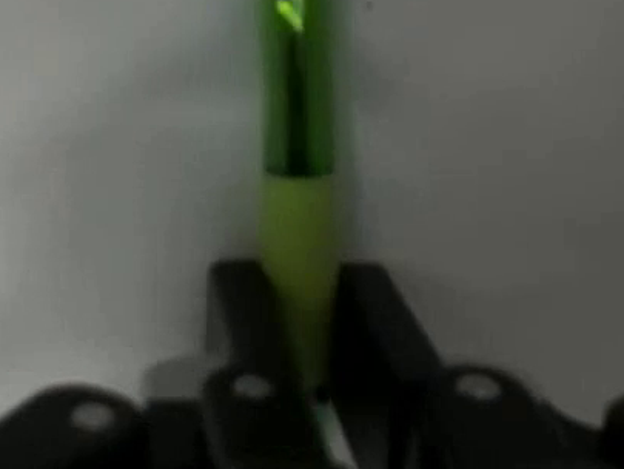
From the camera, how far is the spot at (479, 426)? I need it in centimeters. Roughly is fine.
13
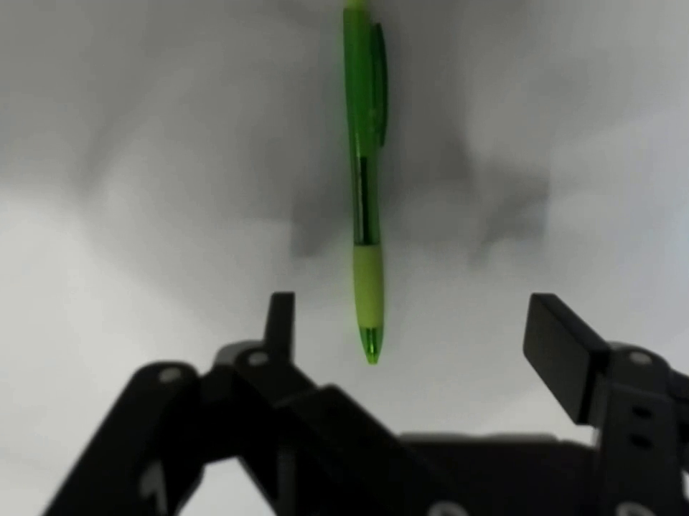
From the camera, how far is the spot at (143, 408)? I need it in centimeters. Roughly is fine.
10
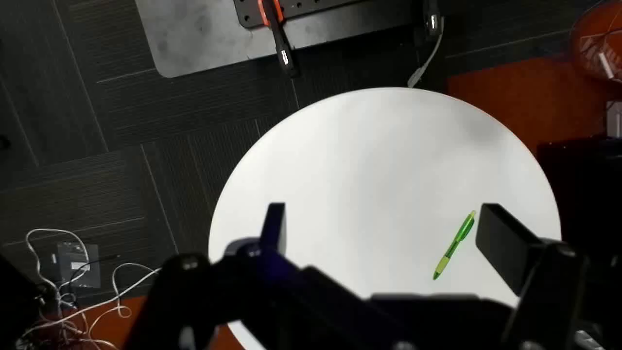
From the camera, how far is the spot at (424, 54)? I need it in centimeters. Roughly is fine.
123
